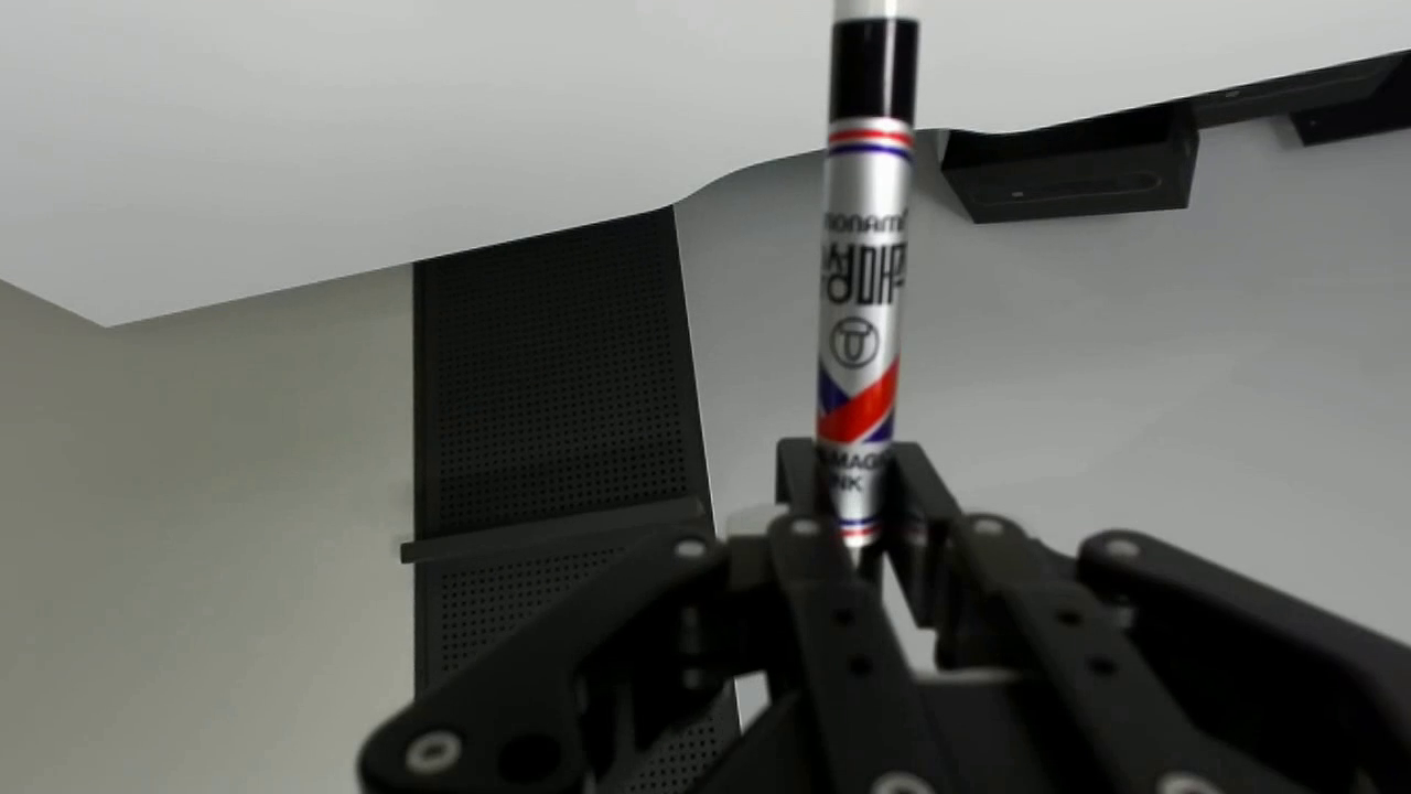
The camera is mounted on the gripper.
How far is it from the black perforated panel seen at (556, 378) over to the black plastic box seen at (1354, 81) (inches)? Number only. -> 32.5
